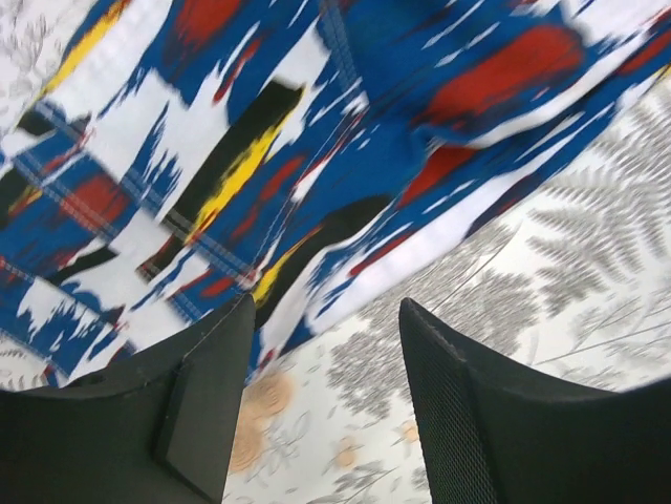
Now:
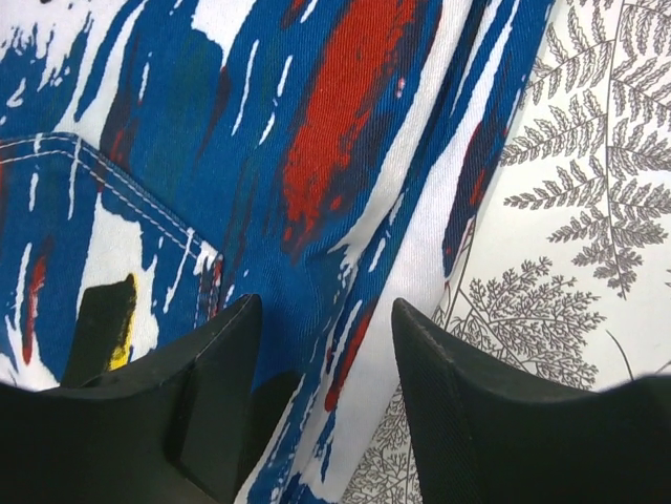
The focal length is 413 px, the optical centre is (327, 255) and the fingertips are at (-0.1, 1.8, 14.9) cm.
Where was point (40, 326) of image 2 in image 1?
[236, 85]
